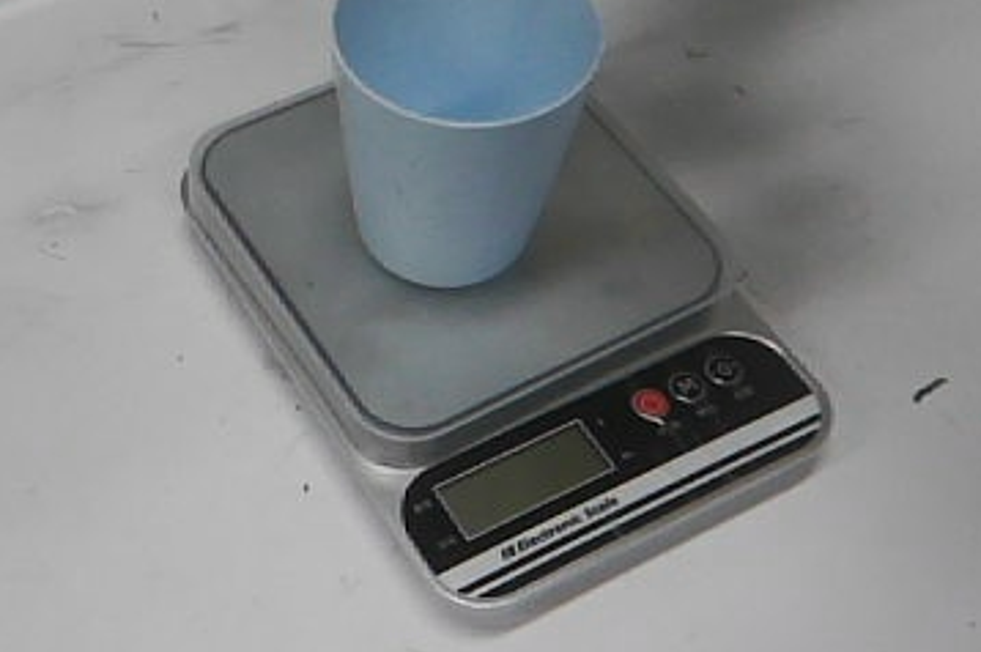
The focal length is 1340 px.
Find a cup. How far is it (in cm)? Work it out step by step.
Location: (464, 36)
Edges: (341, 112), (579, 112)
Apparent size = 579 - 341 = 238 px
True size: about 6.5 cm
Depth = focal length * true size / apparent size = 1340 * 6.5 / 238 = 36.6 cm
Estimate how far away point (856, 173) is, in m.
0.508
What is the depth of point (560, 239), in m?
0.440
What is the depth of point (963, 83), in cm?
53.4
